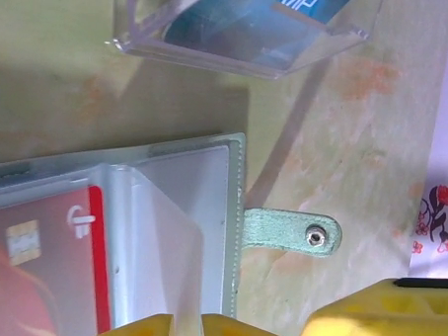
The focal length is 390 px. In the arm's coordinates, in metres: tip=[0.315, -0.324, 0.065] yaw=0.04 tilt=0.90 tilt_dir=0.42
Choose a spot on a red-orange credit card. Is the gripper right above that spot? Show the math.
Red-orange credit card: at (8, 282)
Where the gripper would land: (92, 265)
Error right in the image: about -0.026 m
Error up in the image: about 0.003 m
Image right, in the arm's axes = (cos(yaw), sin(yaw)) = (cos(0.04), sin(0.04)) = (0.999, 0.040)
Image up, in the arm's axes = (-sin(yaw), cos(yaw)) = (-0.040, 0.999)
Move = error right * image right + error up * image up = -0.026 * (0.999, 0.040) + 0.003 * (-0.040, 0.999) = (-0.026, 0.002) m
Target = tip + move = (0.315, -0.324) + (-0.026, 0.002) = (0.289, -0.322) m
Distance to move = sqrt((-0.026)^2 + 0.002^2) = 0.026 m
Lined up (within 0.02 m)? 0.026 >= 0.02, so no
